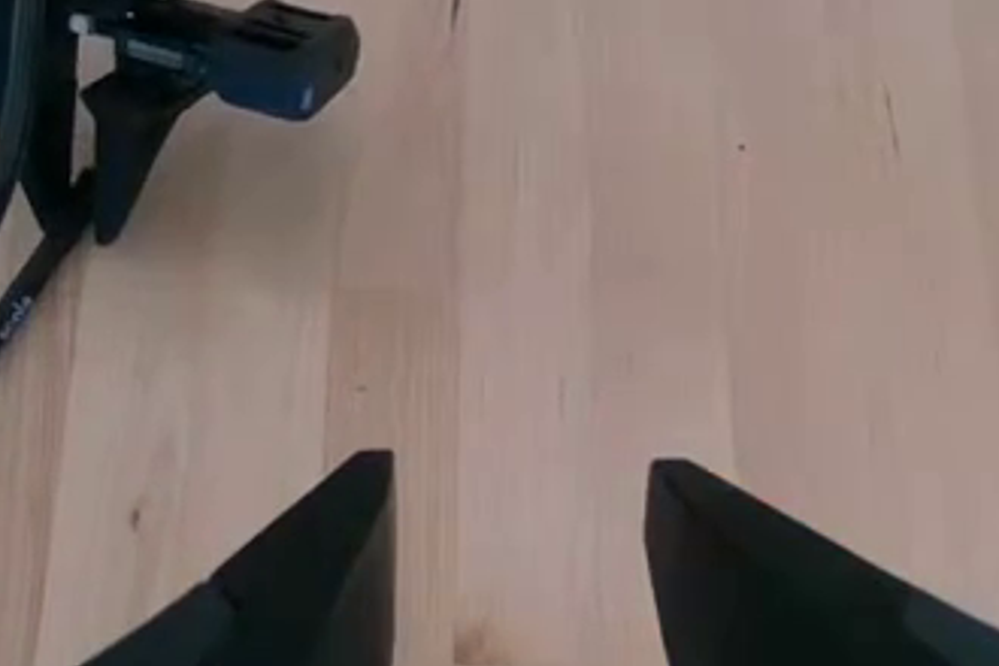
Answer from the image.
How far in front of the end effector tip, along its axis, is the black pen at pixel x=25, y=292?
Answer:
roughly 24.6 cm
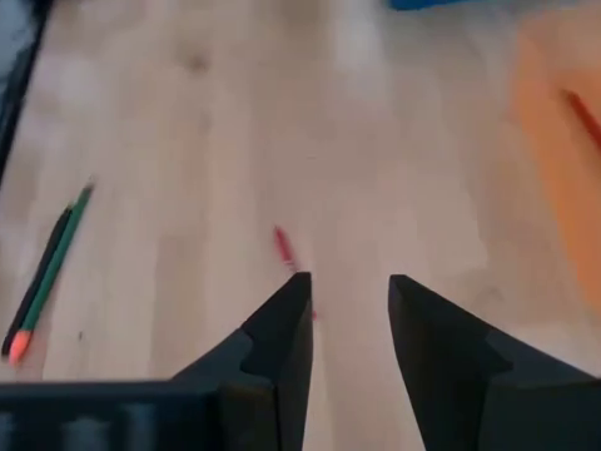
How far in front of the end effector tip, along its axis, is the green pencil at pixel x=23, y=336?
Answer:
roughly 19.2 cm
